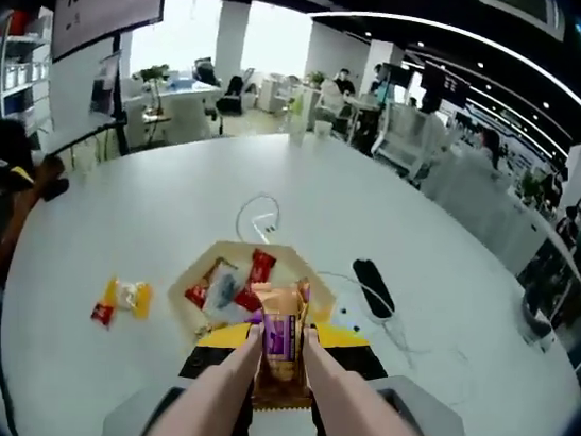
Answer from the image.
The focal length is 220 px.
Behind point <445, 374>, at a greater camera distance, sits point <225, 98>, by 173.4 cm.
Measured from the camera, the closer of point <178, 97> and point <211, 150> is point <211, 150>.
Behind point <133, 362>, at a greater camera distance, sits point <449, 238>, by 34.5 cm.
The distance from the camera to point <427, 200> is 68.3 cm.
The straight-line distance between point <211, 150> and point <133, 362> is 61.5 cm.
